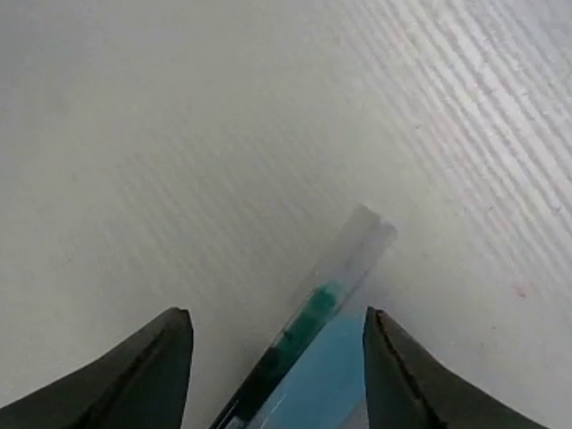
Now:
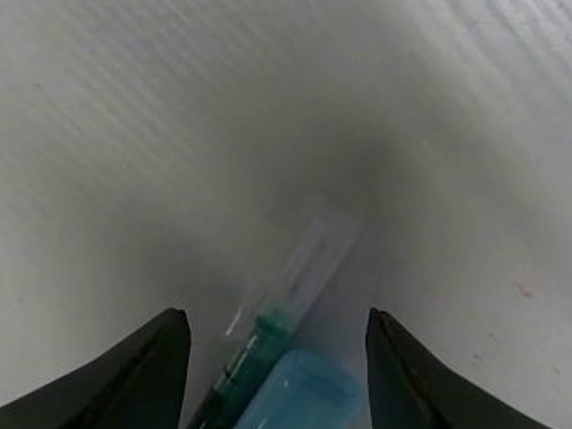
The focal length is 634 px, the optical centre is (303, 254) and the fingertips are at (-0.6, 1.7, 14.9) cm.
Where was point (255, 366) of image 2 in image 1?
[309, 325]
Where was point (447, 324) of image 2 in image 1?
[459, 317]
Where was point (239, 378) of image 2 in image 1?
[294, 335]
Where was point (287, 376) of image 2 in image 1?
[333, 337]
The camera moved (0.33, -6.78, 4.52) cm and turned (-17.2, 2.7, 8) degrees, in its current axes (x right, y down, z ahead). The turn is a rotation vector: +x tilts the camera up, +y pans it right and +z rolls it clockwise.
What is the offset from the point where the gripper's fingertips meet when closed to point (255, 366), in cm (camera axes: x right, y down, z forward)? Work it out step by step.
In image 1: (309, 325)
Lens distortion: small
Corrected for the turn = (309, 325) rotated by (17.2, -2.7, -8) degrees = (275, 134)
Parallax in y = 134 - 366 = -232 px
Pixels from centre = 134 - 254 = -120 px
Depth = (focal length × move down - pixels from centre × move ahead) / parallax = (634 × (-6.78) - (-120) × 4.52) / (-232) = (-4298.52 - (-542.4)) / (-232) = -3756.12 / (-232) = 16.2 cm
Right of the camera = (x - centre x) × depth / focal length = (255 - 303) × 16.2 / 634 = -1.2 cm
Down from the camera = (y - centre y) × depth / focal length = (366 - 254) × 16.2 / 634 = 2.9 cm
From the fingertips = (right, down, depth) - fingertips = (-1.2, 2.9, 16.2) - (-0.6, 1.7, 14.9) = (-0.6, 1.2, 1.3) cm
Between the fingers? maybe
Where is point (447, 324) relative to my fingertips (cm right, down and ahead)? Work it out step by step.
In image 1: (459, 317)
Lens distortion: small
Corrected for the turn = (459, 317) rotated by (17.2, -2.7, -8) degrees = (424, 105)
Parallax in y = 105 - 324 = -219 px
Pixels from centre = 105 - 254 = -149 px
Depth = (focal length × move down - pixels from centre × move ahead) / parallax = (634 × (-6.78) - (-149) × 4.52) / (-219) = (-4298.52 - (-673.48)) / (-219) = -3625.04 / (-219) = 16.6 cm
Right of the camera = (x - centre x) × depth / focal length = (447 - 303) × 16.6 / 634 = 3.8 cm
Down from the camera = (y - centre y) × depth / focal length = (324 - 254) × 16.6 / 634 = 1.8 cm
From the fingertips = (right, down, depth) - fingertips = (3.8, 1.8, 16.6) - (-0.6, 1.7, 14.9) = (4.4, 0.1, 1.7) cm
Between the fingers? maybe
